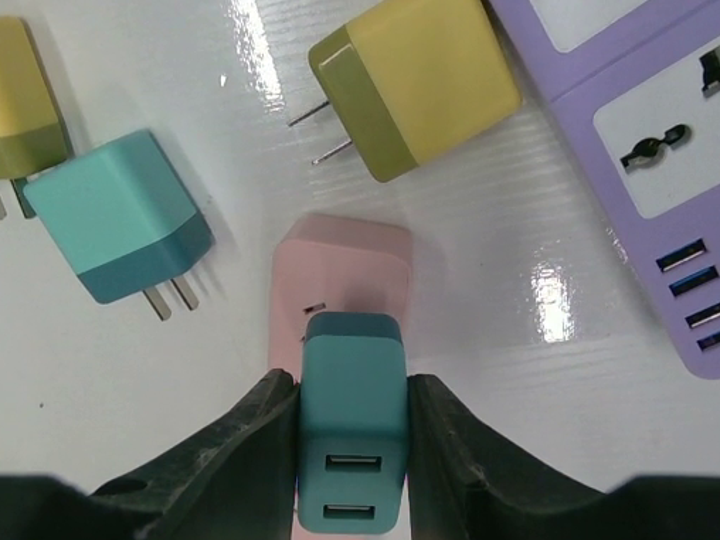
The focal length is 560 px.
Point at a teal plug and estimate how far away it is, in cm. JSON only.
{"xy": [353, 431], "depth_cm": 12.1}
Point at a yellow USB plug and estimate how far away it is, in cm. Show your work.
Position in the image: (415, 78)
Edges: (359, 17), (443, 153)
Size in pixels = √((443 - 359)² + (153 - 17)²) = 160 px
Physical size ≈ 4.0 cm
Distance from the camera = focal length × physical size / size in pixels = 560 × 4.0 / 160 = 14.0 cm
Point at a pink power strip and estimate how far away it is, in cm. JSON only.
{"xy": [333, 262], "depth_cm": 16.9}
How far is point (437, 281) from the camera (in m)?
0.20
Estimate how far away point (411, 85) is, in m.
0.14
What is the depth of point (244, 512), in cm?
7.8
